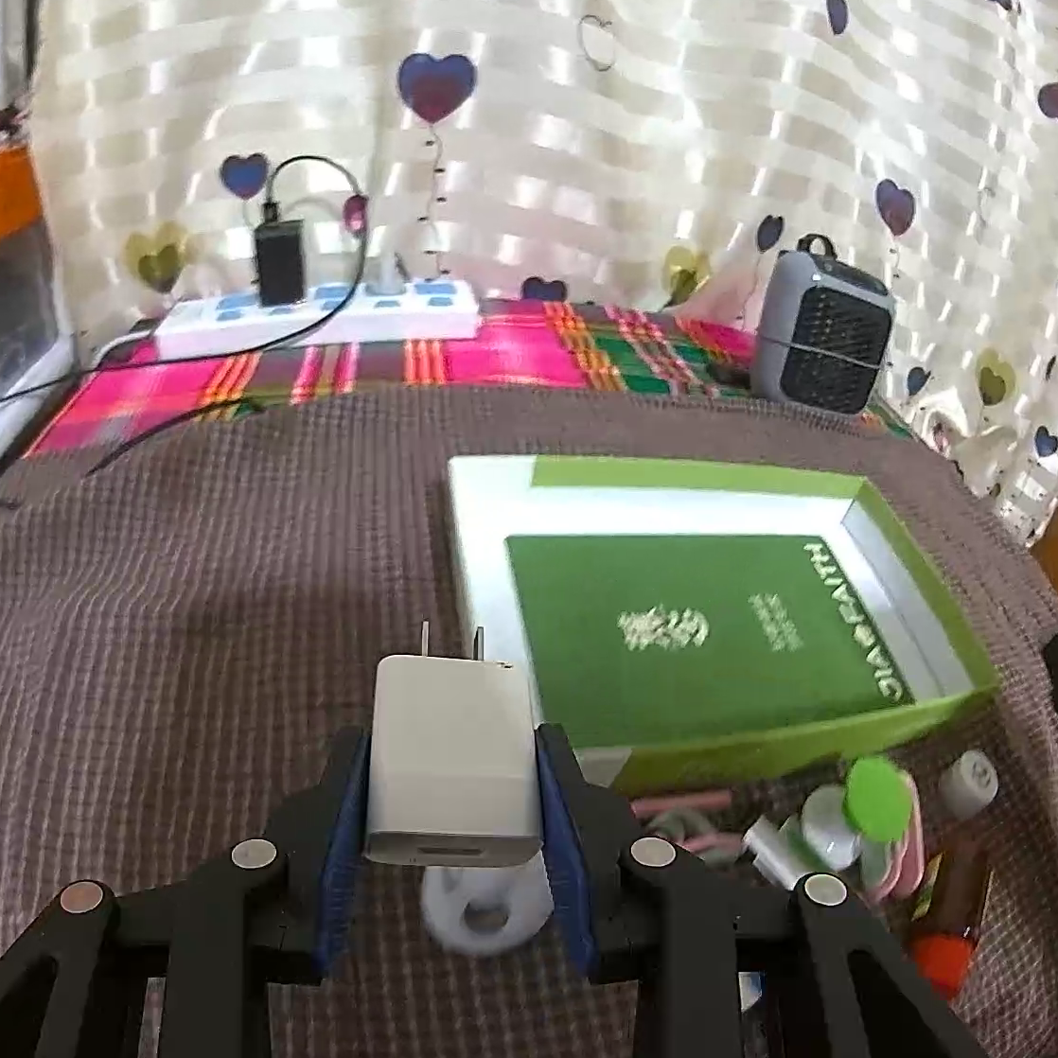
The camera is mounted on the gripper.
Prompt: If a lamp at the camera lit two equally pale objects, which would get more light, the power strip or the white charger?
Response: the white charger

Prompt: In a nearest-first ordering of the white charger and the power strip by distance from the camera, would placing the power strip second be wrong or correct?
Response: correct

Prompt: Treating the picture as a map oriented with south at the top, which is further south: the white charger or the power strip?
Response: the power strip

